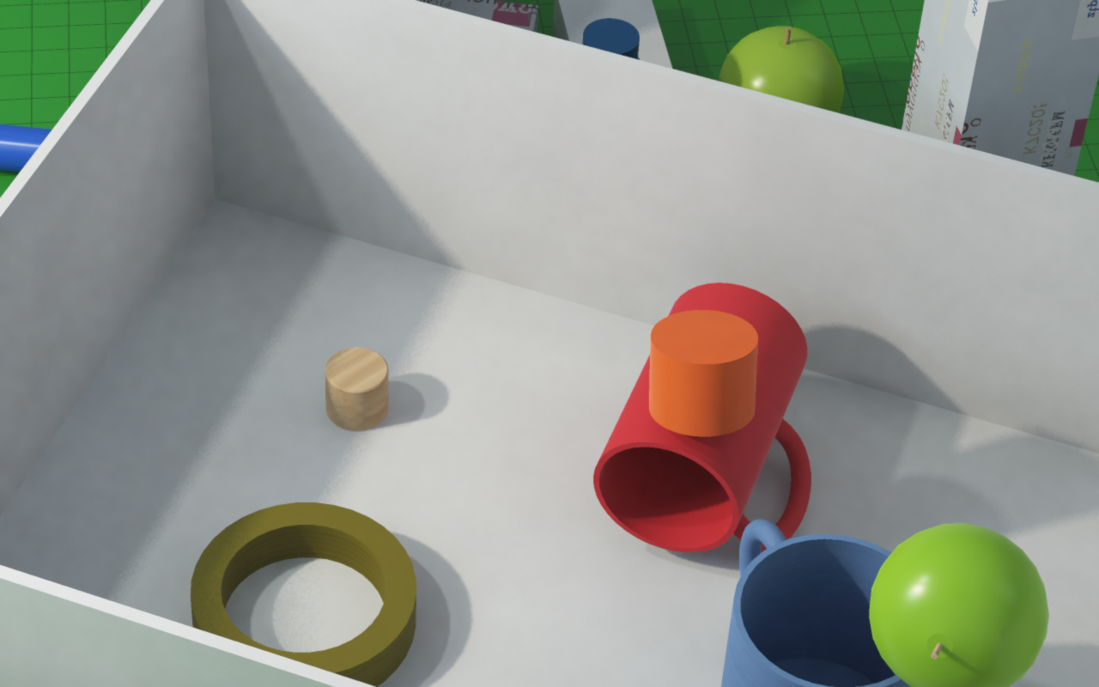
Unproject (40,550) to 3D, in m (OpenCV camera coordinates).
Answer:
(-0.242, 0.098, 1.315)

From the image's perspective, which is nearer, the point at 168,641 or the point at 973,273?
the point at 168,641

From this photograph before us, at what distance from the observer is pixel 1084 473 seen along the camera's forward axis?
137.9cm

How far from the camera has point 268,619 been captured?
1292 mm

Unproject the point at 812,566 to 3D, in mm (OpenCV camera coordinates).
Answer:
(118, 100, 1237)

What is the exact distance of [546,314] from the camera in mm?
1441

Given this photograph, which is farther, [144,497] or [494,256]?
[494,256]

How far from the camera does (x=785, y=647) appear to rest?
50.23 inches

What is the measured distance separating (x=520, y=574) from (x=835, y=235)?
0.227 meters

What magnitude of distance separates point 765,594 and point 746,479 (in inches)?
2.75

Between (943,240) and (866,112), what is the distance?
0.253 m

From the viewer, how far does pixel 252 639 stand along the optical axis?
4.210 feet

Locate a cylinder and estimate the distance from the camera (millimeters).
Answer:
[702,373], 1238 millimeters

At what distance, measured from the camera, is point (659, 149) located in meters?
1.355

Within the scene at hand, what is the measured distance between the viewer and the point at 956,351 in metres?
1.376

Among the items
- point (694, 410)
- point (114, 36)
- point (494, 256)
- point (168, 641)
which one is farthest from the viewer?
point (114, 36)

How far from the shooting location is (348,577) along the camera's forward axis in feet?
4.303

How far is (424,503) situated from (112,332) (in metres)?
0.189
